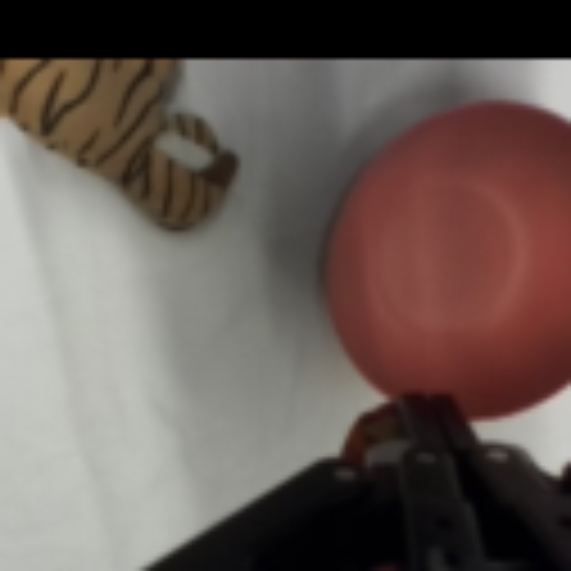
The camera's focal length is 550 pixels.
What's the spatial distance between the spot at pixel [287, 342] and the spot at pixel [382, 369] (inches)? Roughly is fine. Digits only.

3

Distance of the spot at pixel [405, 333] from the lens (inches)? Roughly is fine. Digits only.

14

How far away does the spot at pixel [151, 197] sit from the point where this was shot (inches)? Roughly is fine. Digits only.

12

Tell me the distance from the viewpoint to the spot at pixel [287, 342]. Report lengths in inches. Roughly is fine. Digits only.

14

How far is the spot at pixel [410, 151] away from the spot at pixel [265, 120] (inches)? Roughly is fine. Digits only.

4

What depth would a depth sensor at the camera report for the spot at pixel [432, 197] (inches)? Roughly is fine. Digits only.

13

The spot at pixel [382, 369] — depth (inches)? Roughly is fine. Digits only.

13

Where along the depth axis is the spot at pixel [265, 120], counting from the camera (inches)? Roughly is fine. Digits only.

13

